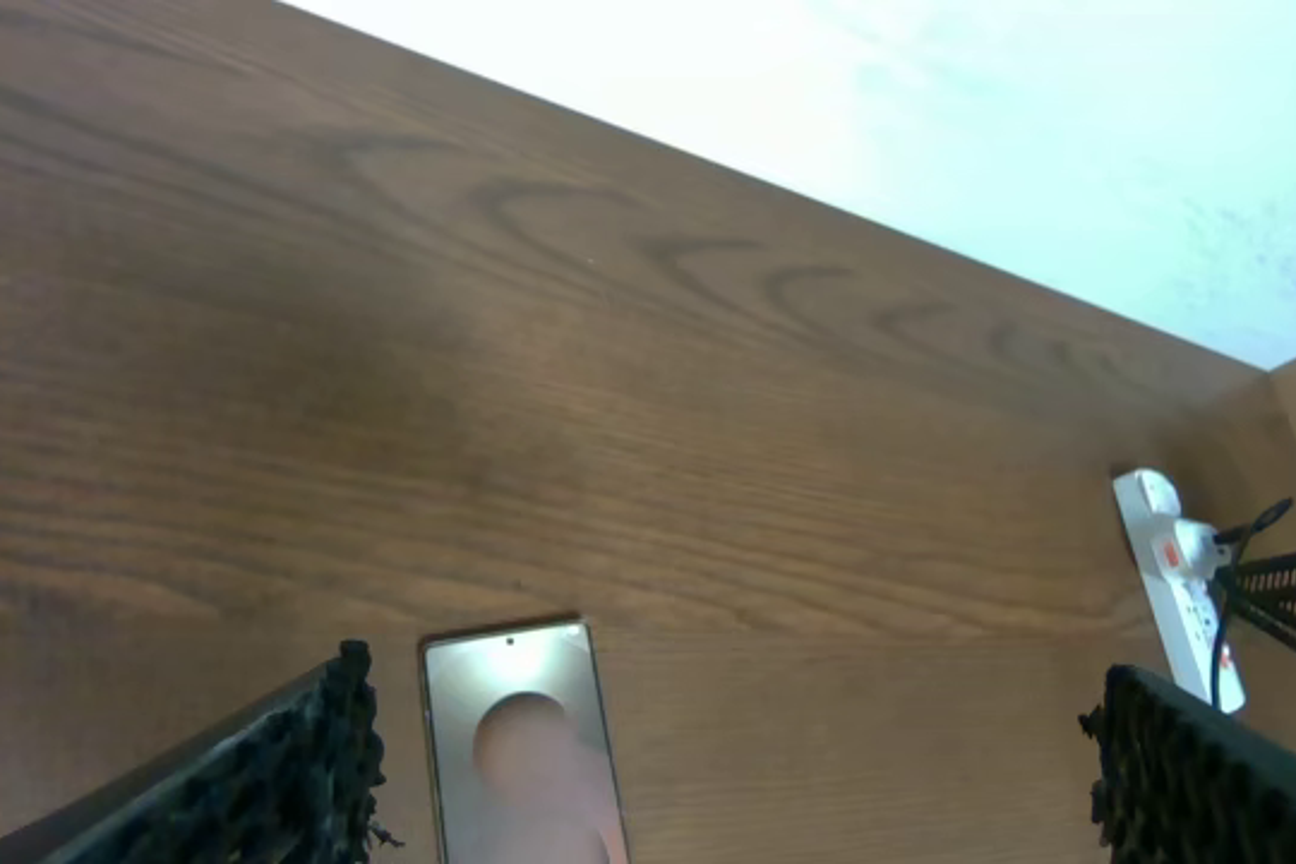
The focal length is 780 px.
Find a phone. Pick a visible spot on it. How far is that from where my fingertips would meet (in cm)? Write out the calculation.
Where the fingertips would meet: pixel (748, 709), depth ~ 9.5 cm
Phone: pixel (524, 783), depth ~ 34.1 cm
Forward = object depth - fingertip depth = 34.1 - 9.5 = 24.6 cm
Right of the fingertips ~ -10.1 cm
Down from the fingertips ~ 12.0 cm
Distance = sqrt(forward**2 + right**2 + down**2) = sqrt(24.6**2 + (-10.1)**2 + 12.0**2) = 29.2 cm
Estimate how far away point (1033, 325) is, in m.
0.756
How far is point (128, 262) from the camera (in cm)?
34.9
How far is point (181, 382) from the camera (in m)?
0.340
